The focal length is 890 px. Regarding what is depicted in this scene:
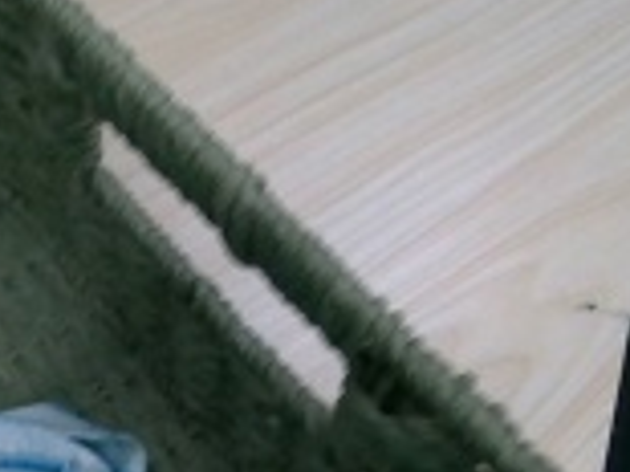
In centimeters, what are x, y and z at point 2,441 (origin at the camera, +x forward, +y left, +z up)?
(18.4, 6.9, -4.5)

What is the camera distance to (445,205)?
0.31m

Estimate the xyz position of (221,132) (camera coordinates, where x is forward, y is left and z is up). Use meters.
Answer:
(0.316, 0.034, 0.036)

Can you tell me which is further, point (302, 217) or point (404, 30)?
point (404, 30)

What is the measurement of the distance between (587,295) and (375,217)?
7.2 cm

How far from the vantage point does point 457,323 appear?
282 mm

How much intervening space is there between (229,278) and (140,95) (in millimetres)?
128

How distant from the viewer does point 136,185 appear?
0.30 meters

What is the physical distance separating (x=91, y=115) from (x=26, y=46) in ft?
0.07

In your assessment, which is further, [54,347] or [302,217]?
[302,217]

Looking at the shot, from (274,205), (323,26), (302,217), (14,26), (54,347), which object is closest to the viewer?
(274,205)

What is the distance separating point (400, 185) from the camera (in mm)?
312

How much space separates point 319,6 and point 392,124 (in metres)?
0.07

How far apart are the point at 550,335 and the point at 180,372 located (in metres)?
0.12

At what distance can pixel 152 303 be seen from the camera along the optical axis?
0.723ft

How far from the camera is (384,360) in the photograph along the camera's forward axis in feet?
0.46

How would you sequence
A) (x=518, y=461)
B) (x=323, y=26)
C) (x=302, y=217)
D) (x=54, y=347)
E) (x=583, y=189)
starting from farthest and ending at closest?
1. (x=323, y=26)
2. (x=583, y=189)
3. (x=302, y=217)
4. (x=54, y=347)
5. (x=518, y=461)

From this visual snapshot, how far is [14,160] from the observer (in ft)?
0.83

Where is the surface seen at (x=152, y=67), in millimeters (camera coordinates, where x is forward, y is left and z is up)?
(331, 61, 63)

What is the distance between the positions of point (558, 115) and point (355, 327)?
225mm

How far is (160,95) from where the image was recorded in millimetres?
159

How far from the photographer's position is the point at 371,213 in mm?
303
